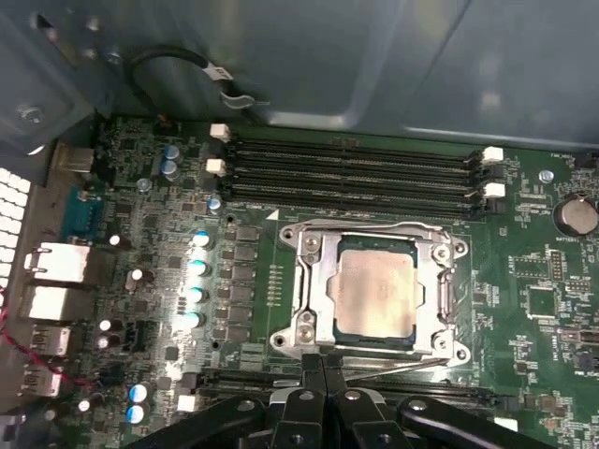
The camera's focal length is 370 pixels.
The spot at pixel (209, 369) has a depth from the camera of 18.3 centimetres.
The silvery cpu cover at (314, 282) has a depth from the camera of 19.1 centimetres.
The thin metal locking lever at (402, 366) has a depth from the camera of 18.7 centimetres.
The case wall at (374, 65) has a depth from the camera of 16.2 centimetres.
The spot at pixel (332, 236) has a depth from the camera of 19.6 centimetres.
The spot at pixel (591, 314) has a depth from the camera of 19.8 centimetres.
